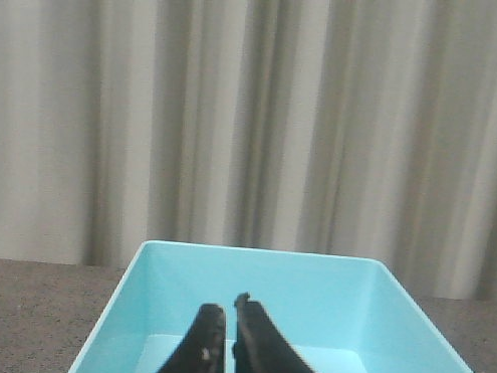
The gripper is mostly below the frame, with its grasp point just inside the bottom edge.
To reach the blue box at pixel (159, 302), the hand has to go left.
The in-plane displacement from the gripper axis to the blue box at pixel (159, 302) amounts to 6.6 cm left and 18.1 cm down.
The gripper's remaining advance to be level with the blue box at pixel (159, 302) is 34.5 cm.
